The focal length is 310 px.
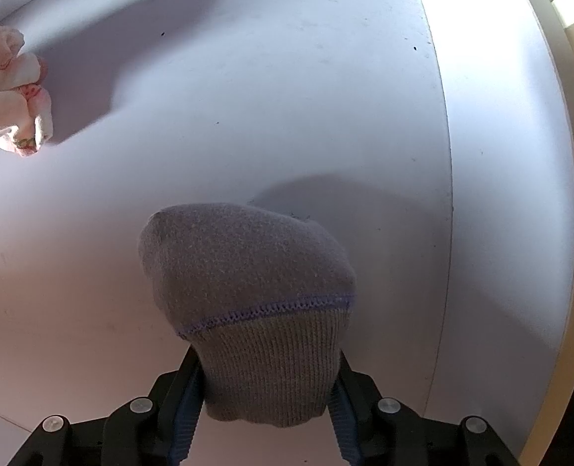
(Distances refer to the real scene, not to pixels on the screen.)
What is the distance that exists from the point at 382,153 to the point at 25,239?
0.193 m

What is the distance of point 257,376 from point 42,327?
0.140m

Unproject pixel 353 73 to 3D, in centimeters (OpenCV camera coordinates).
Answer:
(3.2, -7.6, 12.8)

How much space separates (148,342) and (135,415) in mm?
77

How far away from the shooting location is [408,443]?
0.176 ft

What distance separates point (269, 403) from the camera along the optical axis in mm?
84

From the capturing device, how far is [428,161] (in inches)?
5.17

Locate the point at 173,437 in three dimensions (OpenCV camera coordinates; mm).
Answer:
(-27, 49, 58)

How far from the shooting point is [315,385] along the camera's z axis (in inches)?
3.32

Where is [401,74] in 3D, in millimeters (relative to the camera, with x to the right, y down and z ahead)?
(57, -79, 129)

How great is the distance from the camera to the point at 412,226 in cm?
13.3

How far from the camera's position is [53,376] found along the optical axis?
5.10 inches

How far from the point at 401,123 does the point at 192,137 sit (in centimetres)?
9.6

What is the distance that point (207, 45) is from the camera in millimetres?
125

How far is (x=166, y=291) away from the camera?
8.5 centimetres

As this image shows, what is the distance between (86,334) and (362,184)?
0.158 m

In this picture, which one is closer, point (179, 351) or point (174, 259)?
point (174, 259)

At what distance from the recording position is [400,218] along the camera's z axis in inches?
5.21

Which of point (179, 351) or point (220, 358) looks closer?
point (220, 358)

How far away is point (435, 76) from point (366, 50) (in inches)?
1.49

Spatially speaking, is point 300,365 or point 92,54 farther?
point 92,54
